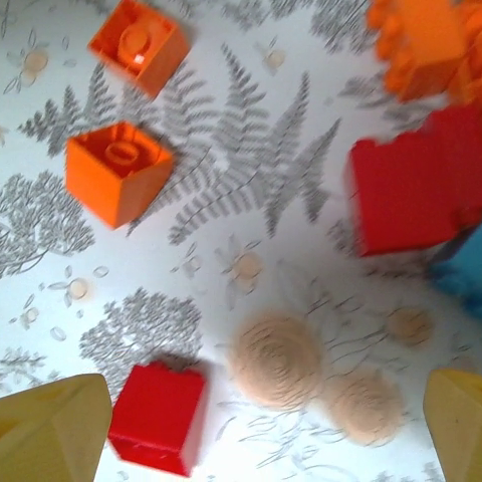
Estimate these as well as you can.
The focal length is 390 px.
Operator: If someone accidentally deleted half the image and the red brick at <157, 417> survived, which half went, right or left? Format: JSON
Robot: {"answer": "right"}
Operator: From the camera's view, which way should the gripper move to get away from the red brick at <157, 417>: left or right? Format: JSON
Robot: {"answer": "right"}
